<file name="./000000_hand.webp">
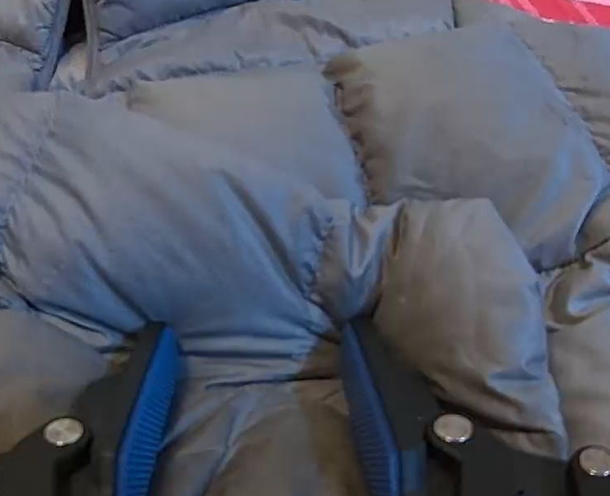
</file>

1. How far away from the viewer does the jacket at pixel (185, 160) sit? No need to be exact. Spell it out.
Twelve centimetres
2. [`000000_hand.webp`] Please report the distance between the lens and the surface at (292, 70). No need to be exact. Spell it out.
Fifteen centimetres
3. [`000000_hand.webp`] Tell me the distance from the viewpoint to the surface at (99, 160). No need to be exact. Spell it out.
Twelve centimetres
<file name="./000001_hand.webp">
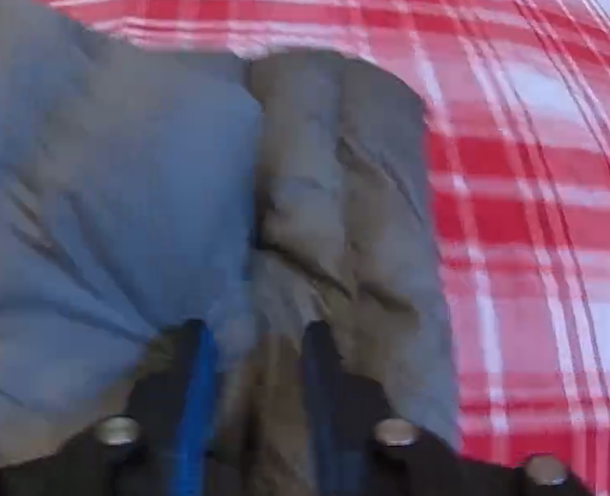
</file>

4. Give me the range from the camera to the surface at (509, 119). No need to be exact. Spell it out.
Twenty-nine centimetres
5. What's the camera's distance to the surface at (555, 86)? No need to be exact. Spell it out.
Thirty-one centimetres
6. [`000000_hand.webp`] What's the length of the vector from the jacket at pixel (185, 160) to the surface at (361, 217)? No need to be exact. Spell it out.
Five centimetres
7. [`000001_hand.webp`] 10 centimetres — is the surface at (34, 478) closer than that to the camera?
Yes
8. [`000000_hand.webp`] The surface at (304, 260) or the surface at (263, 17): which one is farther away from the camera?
The surface at (263, 17)
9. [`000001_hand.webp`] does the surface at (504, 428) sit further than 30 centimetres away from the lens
No
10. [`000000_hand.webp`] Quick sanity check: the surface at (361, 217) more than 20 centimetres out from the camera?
No
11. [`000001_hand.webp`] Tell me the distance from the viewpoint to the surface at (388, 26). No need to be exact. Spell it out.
Thirty-three centimetres
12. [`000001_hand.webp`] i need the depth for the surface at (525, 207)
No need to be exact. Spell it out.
Twenty-five centimetres
